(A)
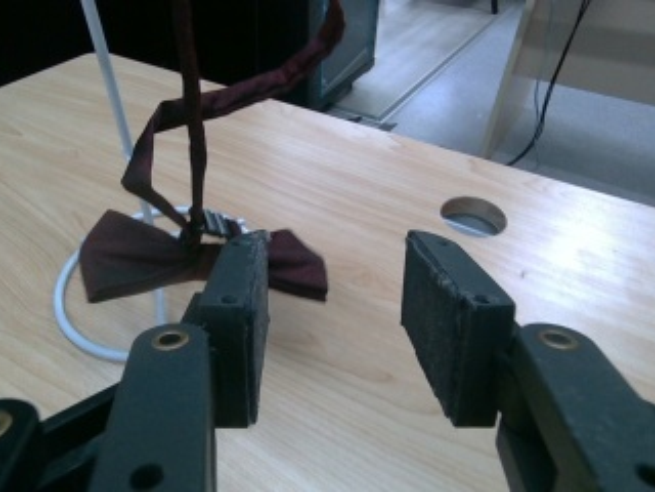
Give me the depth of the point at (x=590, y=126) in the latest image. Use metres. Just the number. 1.799
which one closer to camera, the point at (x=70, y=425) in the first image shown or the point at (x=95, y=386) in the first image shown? point at (x=70, y=425) in the first image shown
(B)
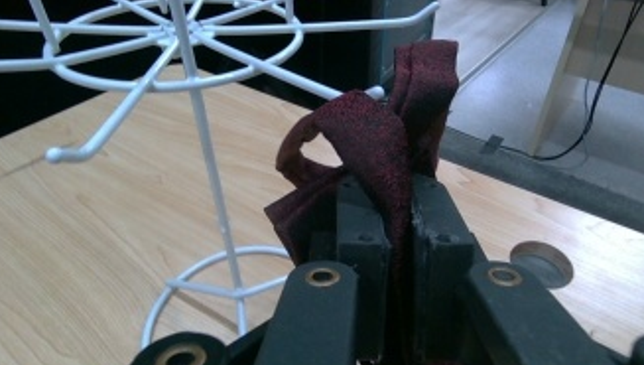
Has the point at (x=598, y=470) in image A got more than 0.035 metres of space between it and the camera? yes
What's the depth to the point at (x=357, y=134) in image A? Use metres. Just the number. 0.430
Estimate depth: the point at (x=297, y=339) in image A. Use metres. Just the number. 0.257
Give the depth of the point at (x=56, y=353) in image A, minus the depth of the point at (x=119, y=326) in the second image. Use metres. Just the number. -0.059
